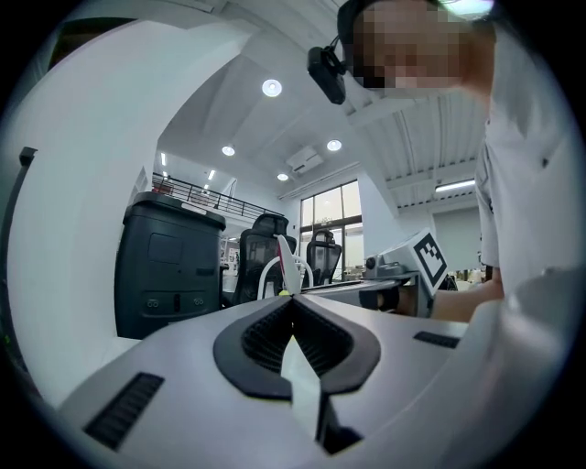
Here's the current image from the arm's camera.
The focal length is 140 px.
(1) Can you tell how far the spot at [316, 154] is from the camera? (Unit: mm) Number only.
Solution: 4964
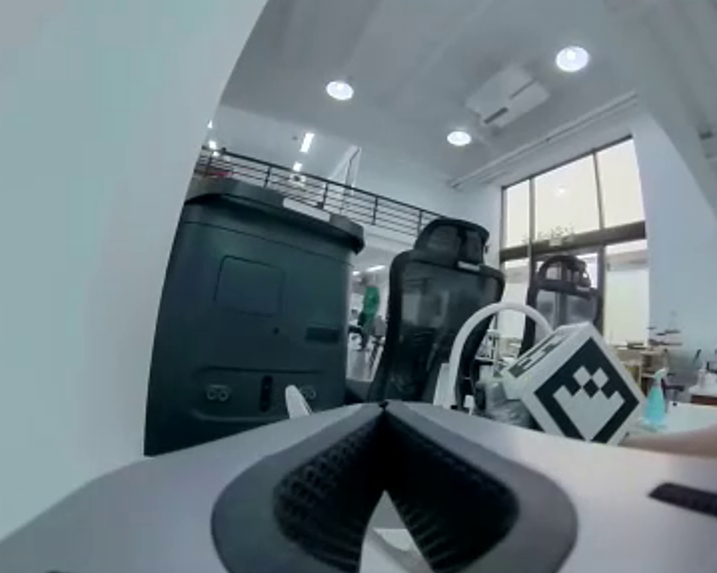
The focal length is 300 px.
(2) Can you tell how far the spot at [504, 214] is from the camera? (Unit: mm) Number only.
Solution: 6297
